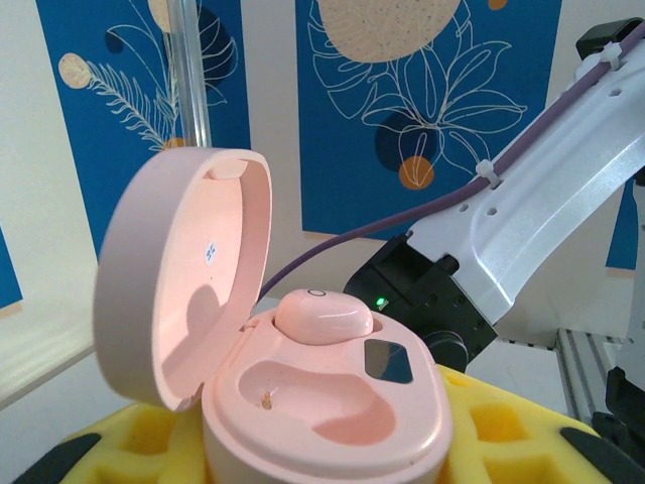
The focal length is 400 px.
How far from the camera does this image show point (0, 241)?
1.738ft

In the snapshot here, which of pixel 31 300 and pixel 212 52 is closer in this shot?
pixel 31 300

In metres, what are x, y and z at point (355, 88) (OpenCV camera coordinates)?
(0.056, -0.269, 0.700)

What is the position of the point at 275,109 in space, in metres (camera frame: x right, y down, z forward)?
(-0.093, -0.254, 0.771)

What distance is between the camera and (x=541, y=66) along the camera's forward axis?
58.7cm

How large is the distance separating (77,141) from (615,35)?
676mm

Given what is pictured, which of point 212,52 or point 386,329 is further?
point 212,52

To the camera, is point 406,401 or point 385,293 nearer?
point 406,401

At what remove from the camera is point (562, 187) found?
8.45 inches

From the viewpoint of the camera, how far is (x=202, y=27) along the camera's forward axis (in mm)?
774

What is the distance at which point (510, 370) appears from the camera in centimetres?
58.9

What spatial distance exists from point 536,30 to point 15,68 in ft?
2.396

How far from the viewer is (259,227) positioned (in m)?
0.120

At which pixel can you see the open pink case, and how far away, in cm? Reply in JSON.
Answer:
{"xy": [323, 404], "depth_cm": 7.0}

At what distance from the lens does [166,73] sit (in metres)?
0.766

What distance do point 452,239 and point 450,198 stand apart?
33 millimetres

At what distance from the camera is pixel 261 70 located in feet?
2.482

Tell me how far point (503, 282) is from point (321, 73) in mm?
604
